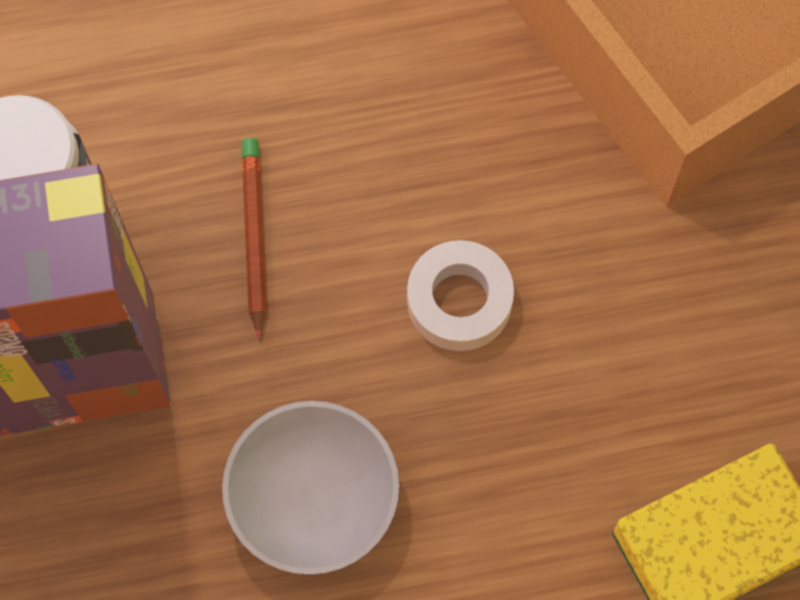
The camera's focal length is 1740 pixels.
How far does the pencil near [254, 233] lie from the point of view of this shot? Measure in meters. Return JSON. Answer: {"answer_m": 0.991}
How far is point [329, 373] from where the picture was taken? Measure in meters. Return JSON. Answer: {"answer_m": 0.974}
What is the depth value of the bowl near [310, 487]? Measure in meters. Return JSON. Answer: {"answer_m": 0.949}
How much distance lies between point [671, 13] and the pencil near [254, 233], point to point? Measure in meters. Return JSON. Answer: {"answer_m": 0.285}
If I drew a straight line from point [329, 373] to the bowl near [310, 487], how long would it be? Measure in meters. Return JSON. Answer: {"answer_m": 0.067}
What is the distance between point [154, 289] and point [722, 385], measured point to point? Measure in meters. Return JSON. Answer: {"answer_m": 0.325}
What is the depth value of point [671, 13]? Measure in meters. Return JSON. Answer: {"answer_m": 1.044}
